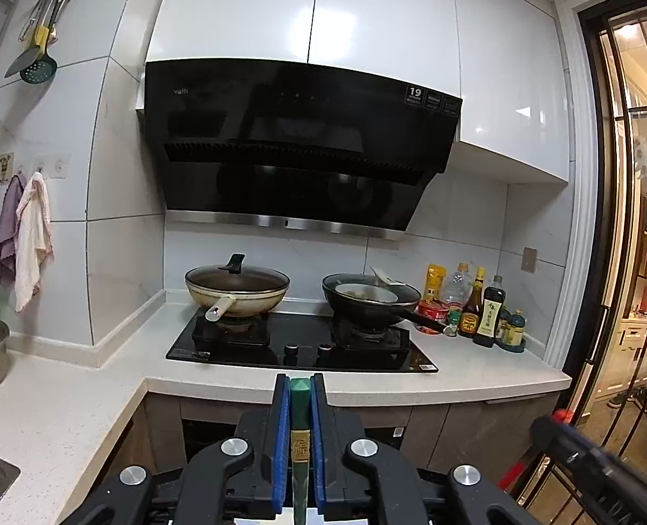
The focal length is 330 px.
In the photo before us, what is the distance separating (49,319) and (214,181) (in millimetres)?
667

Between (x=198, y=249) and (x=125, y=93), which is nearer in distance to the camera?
(x=125, y=93)

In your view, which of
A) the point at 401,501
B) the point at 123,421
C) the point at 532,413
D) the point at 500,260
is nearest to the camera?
the point at 401,501

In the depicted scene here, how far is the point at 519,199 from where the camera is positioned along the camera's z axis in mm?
1265

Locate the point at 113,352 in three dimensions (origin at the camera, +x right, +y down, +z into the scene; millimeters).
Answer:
(-548, 226, 717)

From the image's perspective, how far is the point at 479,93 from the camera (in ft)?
2.804

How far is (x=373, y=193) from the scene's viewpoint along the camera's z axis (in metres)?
1.112

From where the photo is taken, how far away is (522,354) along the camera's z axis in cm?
106.3

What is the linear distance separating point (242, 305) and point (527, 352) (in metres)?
1.072

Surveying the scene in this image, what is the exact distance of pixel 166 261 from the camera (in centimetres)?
118.7

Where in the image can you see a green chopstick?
(300, 463)

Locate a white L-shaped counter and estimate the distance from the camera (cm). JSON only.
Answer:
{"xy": [72, 399], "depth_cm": 49.2}

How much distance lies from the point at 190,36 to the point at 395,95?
0.589m

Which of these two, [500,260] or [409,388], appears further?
[500,260]

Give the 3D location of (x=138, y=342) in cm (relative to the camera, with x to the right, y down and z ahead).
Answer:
(-52.2, 21.7, 81.2)

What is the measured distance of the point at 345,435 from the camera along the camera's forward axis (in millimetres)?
81

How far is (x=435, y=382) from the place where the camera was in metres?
0.812

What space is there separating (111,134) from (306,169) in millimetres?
603

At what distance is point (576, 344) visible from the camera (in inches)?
35.23
